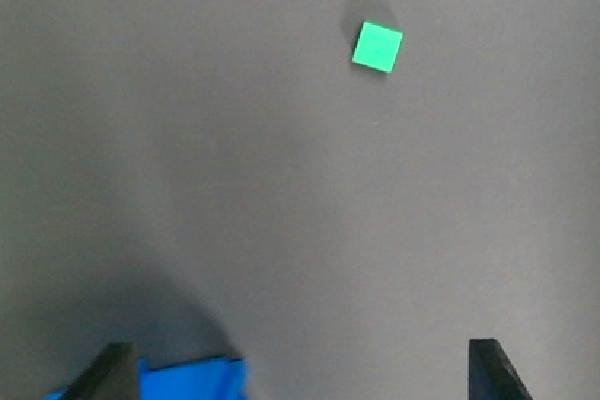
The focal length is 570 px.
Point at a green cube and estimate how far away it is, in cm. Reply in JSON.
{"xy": [380, 42], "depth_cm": 48.0}
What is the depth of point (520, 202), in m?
0.546
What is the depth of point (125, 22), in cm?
52.0
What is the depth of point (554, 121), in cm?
52.0
